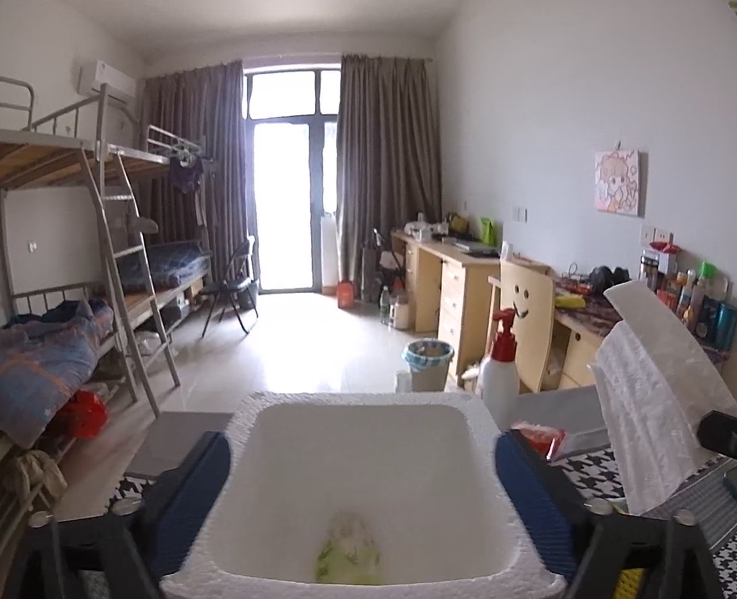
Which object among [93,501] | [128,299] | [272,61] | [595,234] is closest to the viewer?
[93,501]

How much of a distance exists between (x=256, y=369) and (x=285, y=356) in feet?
0.847

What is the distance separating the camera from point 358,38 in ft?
10.395

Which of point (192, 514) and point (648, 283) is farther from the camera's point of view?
point (648, 283)

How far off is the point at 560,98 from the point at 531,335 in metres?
1.460

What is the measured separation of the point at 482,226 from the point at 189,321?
2748mm

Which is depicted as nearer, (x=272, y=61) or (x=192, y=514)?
(x=192, y=514)

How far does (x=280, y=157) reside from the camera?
11.776 ft

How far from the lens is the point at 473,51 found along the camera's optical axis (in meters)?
2.464

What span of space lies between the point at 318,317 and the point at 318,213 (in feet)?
4.243

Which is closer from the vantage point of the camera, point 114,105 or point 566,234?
point 566,234

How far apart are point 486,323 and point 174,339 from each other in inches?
95.89

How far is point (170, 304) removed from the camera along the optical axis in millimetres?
2723

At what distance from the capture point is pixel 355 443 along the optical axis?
0.801 ft

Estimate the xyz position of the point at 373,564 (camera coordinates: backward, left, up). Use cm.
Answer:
(-20.5, -0.5, -19.4)

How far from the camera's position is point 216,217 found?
3397mm

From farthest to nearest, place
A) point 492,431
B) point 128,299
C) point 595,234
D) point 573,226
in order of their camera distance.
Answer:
point 128,299 > point 573,226 > point 595,234 > point 492,431

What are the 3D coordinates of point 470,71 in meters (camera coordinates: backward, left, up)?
(-2.602, -0.926, 2.103)

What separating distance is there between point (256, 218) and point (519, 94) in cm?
286.6

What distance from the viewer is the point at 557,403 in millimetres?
510

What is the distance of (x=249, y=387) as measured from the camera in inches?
78.03

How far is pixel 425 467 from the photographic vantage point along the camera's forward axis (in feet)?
0.798

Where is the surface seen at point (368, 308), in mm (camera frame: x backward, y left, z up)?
(-3506, 3, -85)
